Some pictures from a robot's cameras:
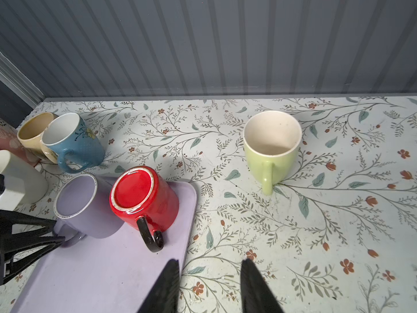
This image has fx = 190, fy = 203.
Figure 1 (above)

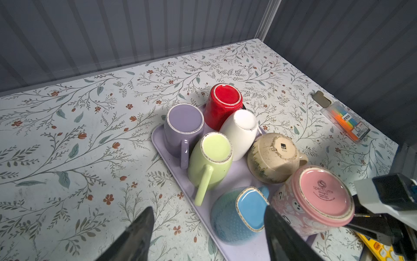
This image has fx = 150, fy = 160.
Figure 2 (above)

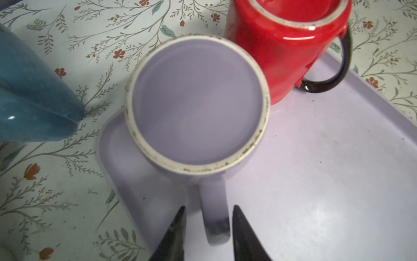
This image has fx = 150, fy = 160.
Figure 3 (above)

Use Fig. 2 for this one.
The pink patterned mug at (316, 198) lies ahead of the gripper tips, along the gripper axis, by three inches.
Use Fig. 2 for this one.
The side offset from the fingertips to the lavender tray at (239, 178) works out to three inches right.
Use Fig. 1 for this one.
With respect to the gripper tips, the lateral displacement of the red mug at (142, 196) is four inches left.
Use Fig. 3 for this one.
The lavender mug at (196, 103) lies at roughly three inches from the camera.
